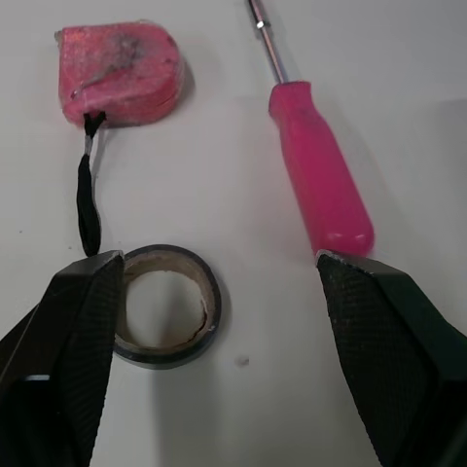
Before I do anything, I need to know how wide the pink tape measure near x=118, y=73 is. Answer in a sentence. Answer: I'd put it at 6 centimeters.
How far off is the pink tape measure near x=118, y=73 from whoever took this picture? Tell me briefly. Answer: Maybe 17 centimeters.
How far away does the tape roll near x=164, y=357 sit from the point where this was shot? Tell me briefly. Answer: Roughly 11 centimeters from the viewpoint.
